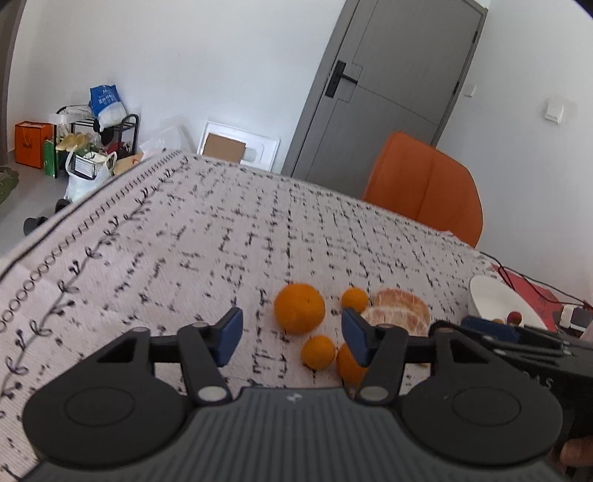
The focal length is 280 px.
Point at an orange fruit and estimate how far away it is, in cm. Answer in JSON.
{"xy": [299, 307], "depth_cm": 19.2}
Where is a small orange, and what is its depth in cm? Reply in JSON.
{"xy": [355, 298], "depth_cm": 23.7}
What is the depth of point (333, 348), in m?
0.182
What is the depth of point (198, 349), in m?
0.080
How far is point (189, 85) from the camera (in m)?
1.357
